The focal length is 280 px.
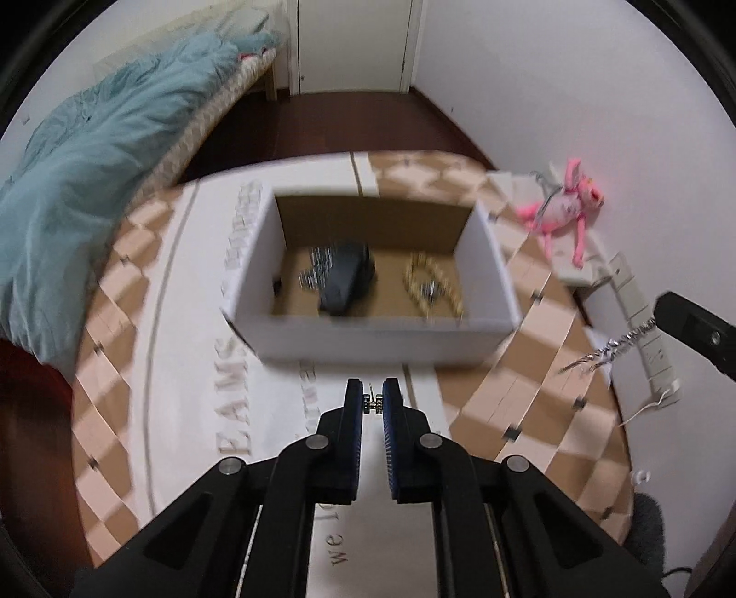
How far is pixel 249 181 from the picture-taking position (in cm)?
32.2

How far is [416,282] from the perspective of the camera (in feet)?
0.833

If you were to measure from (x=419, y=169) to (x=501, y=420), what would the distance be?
1.077 ft

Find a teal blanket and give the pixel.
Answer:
(83, 193)

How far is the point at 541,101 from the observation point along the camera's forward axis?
641 mm

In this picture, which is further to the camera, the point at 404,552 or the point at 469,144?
the point at 469,144

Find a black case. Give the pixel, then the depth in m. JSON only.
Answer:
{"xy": [346, 282], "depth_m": 0.191}

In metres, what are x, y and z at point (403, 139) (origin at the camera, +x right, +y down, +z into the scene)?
(0.176, -0.916, 1.280)

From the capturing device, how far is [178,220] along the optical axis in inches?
11.12

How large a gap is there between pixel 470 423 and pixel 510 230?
239 millimetres

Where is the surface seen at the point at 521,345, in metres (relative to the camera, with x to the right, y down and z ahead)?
(0.139, 0.030, 0.231)

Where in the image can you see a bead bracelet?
[430,285]

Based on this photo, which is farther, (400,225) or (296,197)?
(400,225)

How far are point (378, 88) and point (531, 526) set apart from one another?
96.80 inches

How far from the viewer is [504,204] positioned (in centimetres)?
33.3

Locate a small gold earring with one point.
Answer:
(373, 403)

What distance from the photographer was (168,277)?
24.0 centimetres

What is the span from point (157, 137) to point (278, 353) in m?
0.488

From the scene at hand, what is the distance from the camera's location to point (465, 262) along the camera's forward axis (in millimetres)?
243

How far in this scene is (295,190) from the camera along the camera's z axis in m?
0.210

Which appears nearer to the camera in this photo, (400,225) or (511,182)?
(400,225)

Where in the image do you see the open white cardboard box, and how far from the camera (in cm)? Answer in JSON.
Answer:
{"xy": [377, 338], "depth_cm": 16.8}
